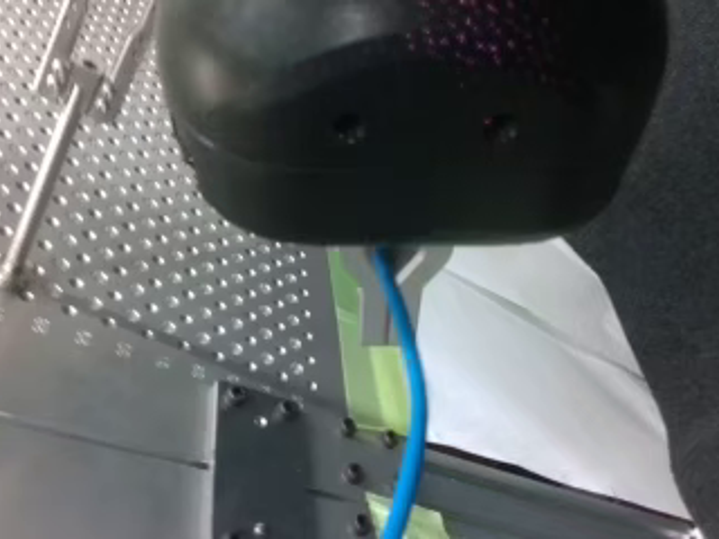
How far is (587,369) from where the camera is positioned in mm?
638

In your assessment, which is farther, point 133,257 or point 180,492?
point 133,257

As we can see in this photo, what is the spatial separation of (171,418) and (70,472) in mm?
56

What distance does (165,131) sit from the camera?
1.632ft

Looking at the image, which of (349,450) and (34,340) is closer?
(34,340)

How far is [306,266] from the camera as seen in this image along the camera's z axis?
480 millimetres

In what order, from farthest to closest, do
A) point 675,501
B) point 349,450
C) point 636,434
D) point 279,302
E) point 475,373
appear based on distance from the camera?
point 636,434
point 675,501
point 475,373
point 279,302
point 349,450

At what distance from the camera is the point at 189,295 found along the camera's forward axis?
395 millimetres

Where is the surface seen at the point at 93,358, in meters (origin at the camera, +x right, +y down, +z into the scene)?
(-0.128, 0.043, 0.325)

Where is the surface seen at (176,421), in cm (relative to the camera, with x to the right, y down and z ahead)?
(-8.9, 7.4, 32.7)

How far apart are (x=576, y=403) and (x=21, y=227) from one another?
0.447m

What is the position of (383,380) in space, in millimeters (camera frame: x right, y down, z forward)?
(15, 72, 439)

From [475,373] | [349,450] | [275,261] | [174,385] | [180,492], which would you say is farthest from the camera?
[475,373]

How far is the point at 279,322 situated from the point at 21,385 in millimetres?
162

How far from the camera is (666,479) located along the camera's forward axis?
57.3cm

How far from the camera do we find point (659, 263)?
764 mm

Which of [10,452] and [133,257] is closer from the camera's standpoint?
[10,452]

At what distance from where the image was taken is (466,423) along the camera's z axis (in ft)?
1.511

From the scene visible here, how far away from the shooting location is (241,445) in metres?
0.333

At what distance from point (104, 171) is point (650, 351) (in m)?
0.559

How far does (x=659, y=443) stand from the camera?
616mm

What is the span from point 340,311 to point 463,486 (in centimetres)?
13.9

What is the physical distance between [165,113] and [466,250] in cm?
30.6
